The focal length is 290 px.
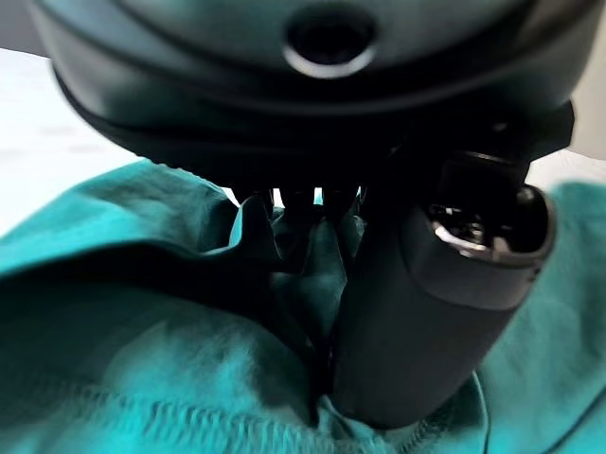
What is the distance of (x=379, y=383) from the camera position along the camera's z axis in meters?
0.077

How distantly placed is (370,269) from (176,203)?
0.305ft

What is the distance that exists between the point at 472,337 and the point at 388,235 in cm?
2.9

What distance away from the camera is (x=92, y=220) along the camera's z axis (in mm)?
103

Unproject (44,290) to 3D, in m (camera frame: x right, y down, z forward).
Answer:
(-0.089, 0.017, 0.093)

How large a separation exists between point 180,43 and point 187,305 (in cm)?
8.0

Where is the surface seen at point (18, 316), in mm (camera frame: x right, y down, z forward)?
(-91, 24, 87)

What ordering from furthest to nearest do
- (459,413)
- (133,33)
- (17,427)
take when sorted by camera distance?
(459,413)
(17,427)
(133,33)

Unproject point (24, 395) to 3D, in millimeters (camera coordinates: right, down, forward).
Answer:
(-82, 44, 78)

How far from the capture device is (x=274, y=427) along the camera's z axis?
8.0 centimetres

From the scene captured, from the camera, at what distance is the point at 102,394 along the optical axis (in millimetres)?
82

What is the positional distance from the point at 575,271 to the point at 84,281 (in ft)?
0.853

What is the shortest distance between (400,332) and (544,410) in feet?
0.337

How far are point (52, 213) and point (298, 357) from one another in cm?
10.3

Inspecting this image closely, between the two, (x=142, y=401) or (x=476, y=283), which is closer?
(x=476, y=283)

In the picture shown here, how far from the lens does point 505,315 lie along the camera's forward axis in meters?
0.061

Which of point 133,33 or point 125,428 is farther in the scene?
point 125,428

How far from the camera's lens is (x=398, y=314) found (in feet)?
0.214

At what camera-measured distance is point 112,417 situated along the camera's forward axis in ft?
0.261

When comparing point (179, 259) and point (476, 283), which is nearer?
point (476, 283)

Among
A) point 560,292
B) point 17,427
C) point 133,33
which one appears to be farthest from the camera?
point 560,292

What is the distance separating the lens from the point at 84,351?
8.7 centimetres

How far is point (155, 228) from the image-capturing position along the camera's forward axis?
0.349ft
